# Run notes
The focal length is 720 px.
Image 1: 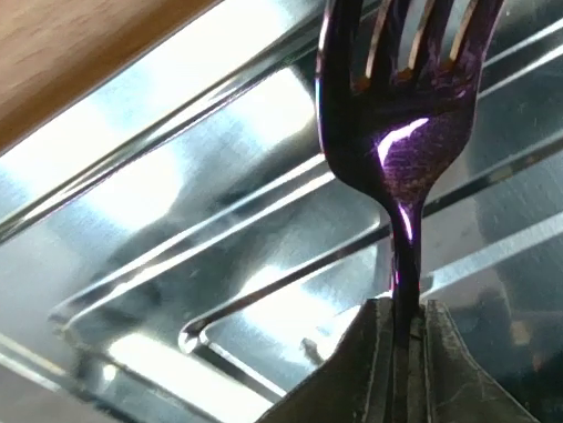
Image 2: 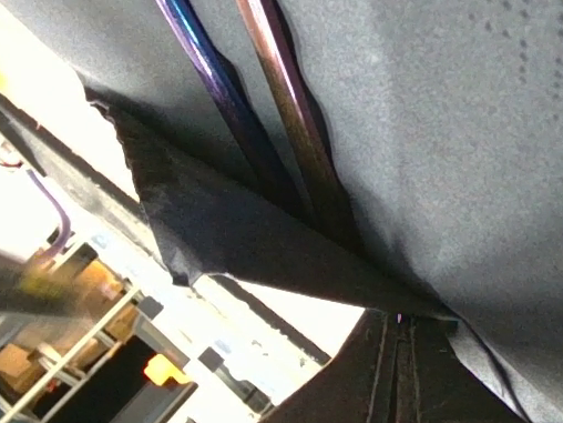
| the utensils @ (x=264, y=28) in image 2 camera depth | 3.8 inches |
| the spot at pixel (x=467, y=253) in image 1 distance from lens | 6.5 inches |
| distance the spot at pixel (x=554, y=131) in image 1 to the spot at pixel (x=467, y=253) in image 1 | 1.5 inches |
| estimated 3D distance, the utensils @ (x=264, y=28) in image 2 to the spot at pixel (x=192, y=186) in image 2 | 2.3 inches |
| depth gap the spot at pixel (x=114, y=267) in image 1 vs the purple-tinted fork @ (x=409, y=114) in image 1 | 2.4 inches |
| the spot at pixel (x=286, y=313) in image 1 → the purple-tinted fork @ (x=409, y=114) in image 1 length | 3.3 inches |
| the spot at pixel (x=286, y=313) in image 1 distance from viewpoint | 7.2 inches |
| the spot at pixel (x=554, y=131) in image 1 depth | 5.5 inches |
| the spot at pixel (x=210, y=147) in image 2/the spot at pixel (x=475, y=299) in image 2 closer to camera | the spot at pixel (x=475, y=299) in image 2 |
